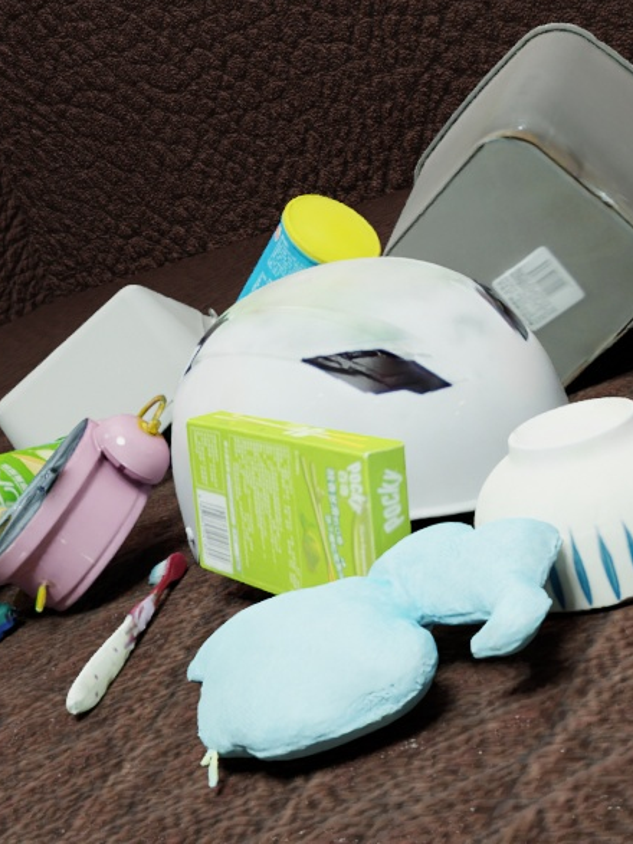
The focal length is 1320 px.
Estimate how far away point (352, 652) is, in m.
0.512
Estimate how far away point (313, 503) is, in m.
0.645
